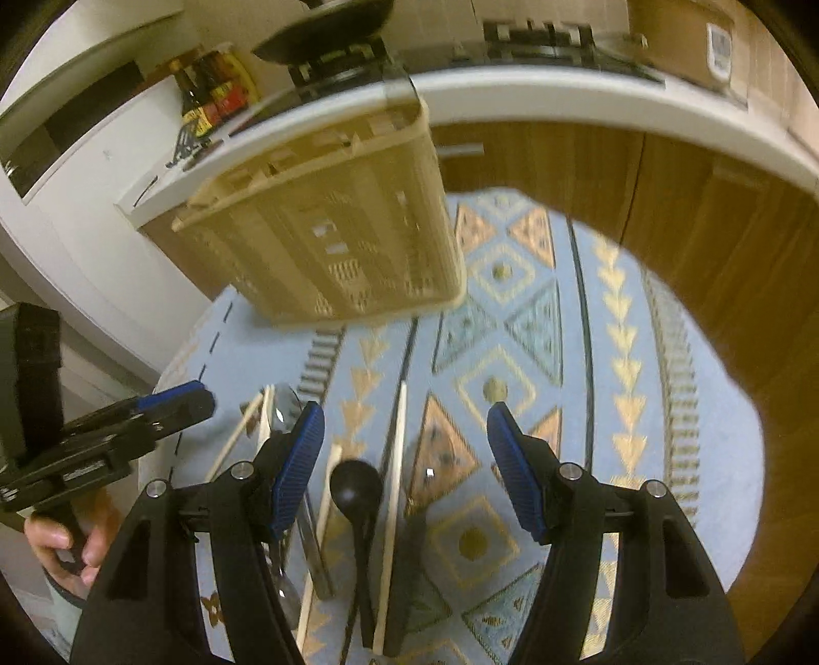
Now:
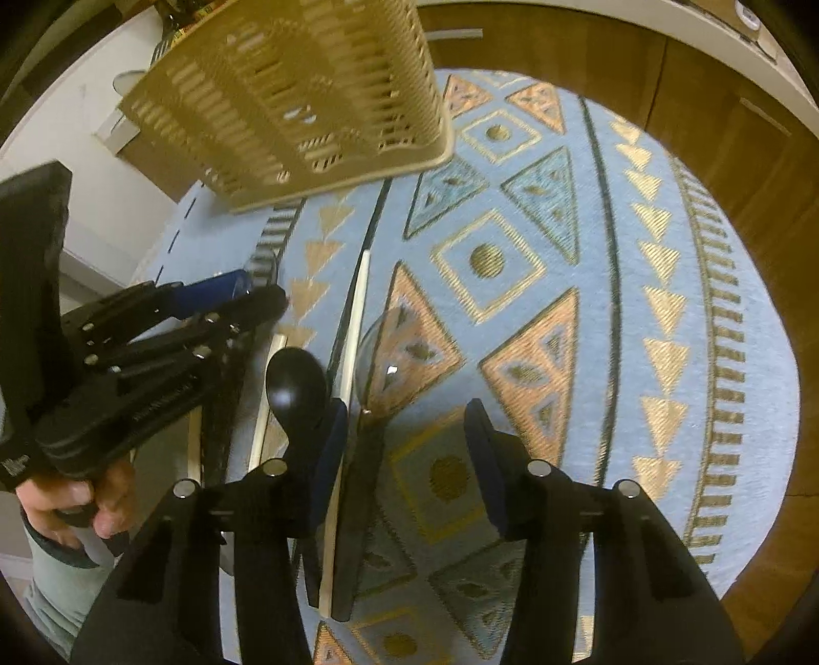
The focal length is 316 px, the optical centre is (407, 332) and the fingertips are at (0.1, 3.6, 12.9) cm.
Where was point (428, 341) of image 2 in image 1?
[454, 451]
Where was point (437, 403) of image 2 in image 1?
[463, 494]
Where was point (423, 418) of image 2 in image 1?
[453, 504]
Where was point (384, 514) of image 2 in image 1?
[426, 572]
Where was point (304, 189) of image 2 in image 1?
[343, 318]
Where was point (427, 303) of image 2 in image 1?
[451, 423]
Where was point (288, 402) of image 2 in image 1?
[355, 500]
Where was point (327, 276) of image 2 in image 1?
[373, 400]
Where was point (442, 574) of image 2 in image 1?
[470, 611]
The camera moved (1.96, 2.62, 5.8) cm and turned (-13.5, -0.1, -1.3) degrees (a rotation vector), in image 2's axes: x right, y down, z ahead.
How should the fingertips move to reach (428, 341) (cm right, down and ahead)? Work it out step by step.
Same point in image 1: (454, 451)
Lens distortion: too large to triangulate
Depth by eye: about 14.4 cm
Right of the camera = (x - centre x) * depth / focal length = (428 - 407) * 14.4 / 316 = 1.0 cm
Down from the camera = (y - centre y) * depth / focal length = (341 - 332) * 14.4 / 316 = 0.4 cm
From the fingertips = (right, down, depth) - fingertips = (1.0, 0.4, 14.4) - (0.1, 3.6, 12.9) = (0.9, -3.2, 1.5) cm
Would the fingertips close on that exact spot? no
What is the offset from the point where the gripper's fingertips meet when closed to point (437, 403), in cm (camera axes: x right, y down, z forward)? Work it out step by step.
Same point in image 1: (463, 494)
Lens distortion: too large to triangulate
Depth by eye: about 13.5 cm
Right of the camera = (x - centre x) * depth / focal length = (437 - 407) * 13.5 / 316 = 1.3 cm
Down from the camera = (y - centre y) * depth / focal length = (403 - 332) * 13.5 / 316 = 3.0 cm
From the fingertips = (right, down, depth) - fingertips = (1.3, 3.0, 13.5) - (0.1, 3.6, 12.9) = (1.2, -0.6, 0.6) cm
Would the fingertips close on that exact spot? maybe
